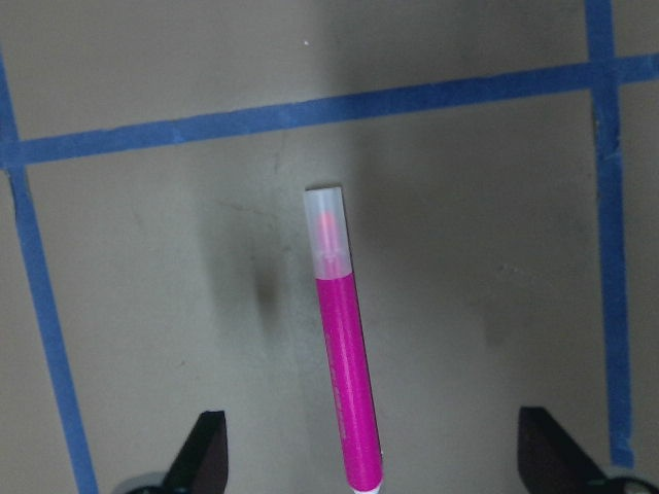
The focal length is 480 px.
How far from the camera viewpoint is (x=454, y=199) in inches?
7.49

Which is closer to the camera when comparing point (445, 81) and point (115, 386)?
point (445, 81)

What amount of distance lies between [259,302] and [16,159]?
0.374ft

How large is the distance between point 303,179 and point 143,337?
0.096m

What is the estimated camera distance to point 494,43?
0.180 m

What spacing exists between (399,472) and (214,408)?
0.283 feet

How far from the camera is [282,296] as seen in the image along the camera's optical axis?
0.200 meters

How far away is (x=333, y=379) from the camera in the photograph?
0.198 metres

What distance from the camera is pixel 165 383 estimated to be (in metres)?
0.208

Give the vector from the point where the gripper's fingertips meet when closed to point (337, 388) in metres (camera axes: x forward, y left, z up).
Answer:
(0.036, 0.010, 0.000)

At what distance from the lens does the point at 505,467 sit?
0.684 ft

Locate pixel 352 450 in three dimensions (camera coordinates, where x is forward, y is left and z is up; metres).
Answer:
(0.198, -0.008, -0.084)

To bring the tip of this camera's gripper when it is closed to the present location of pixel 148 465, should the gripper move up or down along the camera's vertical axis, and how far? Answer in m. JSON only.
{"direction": "down", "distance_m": 0.040}

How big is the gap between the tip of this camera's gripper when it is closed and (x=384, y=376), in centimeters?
4.5

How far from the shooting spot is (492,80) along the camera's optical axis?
0.182 metres

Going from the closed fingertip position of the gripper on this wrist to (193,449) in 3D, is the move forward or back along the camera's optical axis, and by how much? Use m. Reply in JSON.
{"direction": "back", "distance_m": 0.038}

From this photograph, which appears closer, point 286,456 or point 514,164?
point 514,164

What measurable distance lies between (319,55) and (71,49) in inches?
3.81

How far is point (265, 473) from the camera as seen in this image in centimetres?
21.4

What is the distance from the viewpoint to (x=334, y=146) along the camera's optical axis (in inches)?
7.42

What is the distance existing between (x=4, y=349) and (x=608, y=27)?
27.7cm

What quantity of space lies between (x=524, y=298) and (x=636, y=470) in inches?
3.68

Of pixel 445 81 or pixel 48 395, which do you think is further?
pixel 48 395

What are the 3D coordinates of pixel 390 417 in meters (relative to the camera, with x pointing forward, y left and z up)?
(0.207, -0.025, -0.073)

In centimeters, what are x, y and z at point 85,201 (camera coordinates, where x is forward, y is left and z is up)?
(19.5, 10.1, 2.0)
